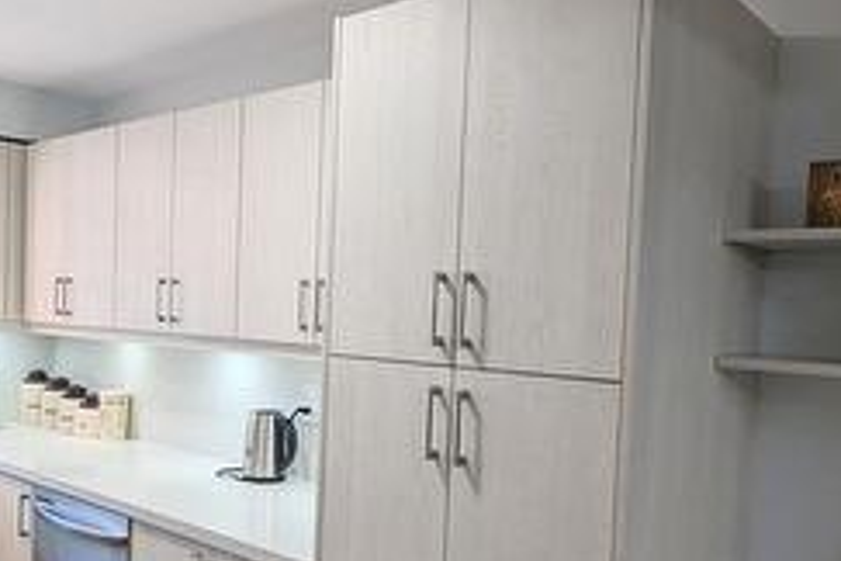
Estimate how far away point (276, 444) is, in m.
2.887
